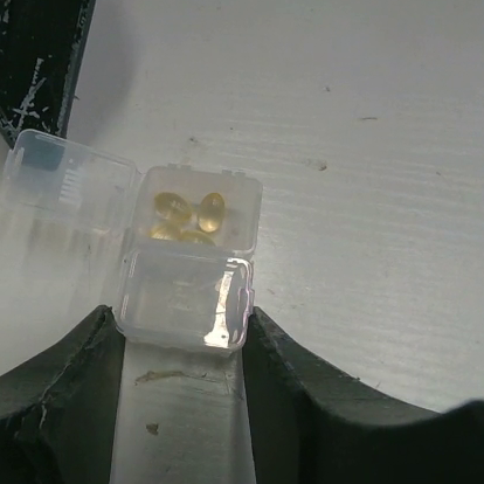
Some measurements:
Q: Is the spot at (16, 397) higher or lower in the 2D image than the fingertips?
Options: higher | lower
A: lower
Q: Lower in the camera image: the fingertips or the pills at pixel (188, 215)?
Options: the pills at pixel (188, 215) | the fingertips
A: the fingertips
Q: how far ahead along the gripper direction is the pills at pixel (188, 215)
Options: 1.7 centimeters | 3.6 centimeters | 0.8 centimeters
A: 3.6 centimeters
